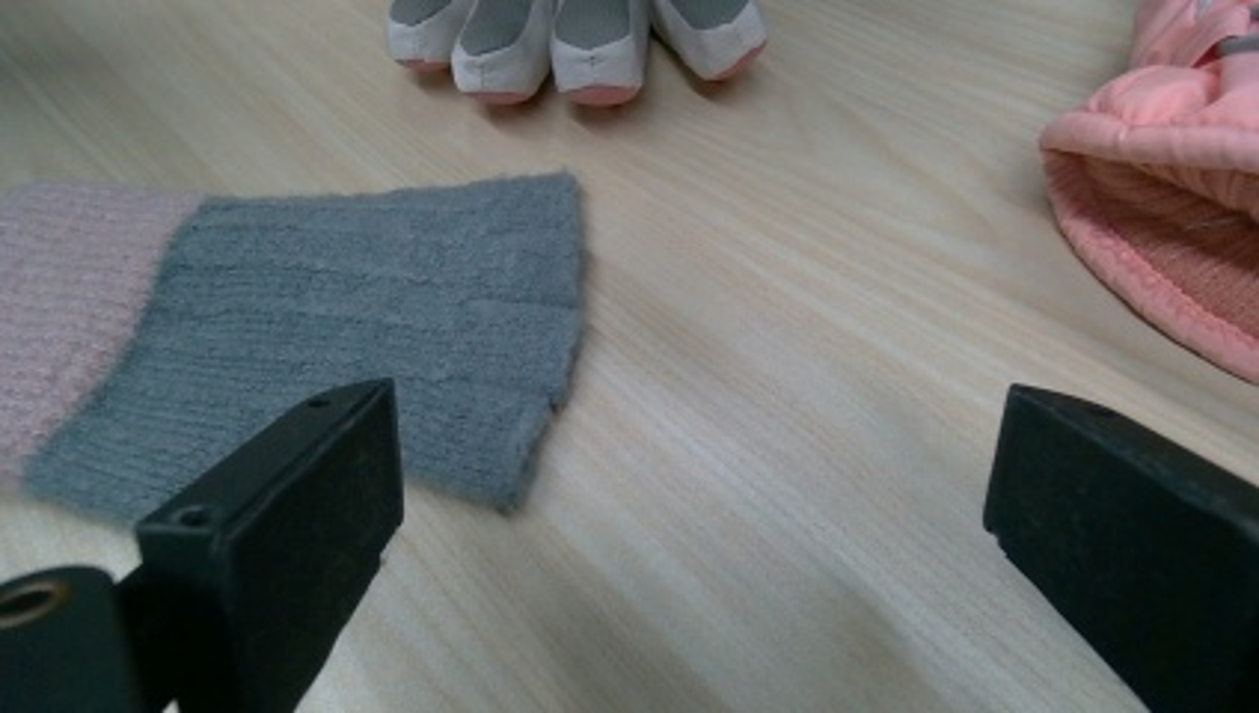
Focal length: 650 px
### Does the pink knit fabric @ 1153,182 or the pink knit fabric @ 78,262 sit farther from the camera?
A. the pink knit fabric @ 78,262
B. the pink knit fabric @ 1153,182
A

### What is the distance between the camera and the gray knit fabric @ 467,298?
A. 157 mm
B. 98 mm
A

